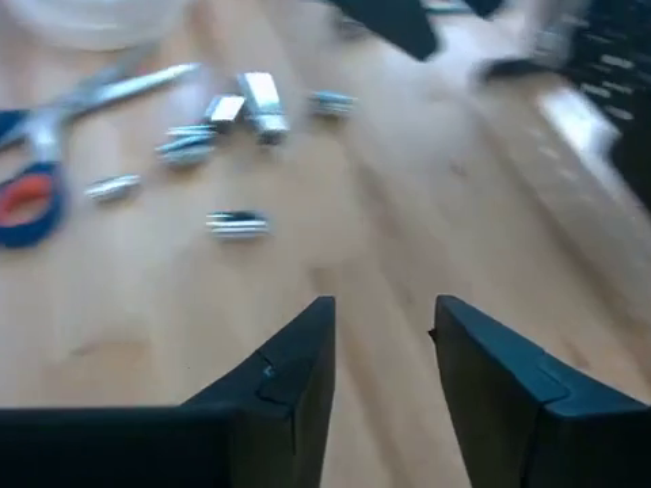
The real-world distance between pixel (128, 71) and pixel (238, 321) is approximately 21.3 centimetres.
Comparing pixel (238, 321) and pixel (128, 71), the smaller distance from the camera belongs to pixel (238, 321).
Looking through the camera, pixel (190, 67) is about 34.0 centimetres away.
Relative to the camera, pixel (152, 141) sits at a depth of 29.8 centimetres.
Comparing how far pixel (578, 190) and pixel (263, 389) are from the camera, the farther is pixel (578, 190).
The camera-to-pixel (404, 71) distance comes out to 36.7 centimetres.
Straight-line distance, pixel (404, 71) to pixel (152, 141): 20.7 centimetres.
